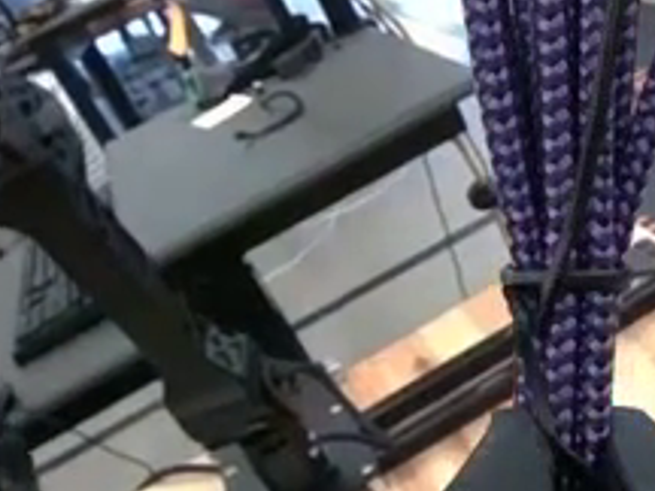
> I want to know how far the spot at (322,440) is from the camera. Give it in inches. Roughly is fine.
Roughly 33 in.
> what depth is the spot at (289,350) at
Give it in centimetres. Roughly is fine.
Maybe 119 cm.
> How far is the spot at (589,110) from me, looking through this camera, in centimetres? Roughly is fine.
The depth is 9 cm.
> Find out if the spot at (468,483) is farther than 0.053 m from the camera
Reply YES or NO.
YES
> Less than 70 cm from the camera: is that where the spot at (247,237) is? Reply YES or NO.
NO
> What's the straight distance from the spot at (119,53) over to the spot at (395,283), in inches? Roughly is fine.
Roughly 69 in.
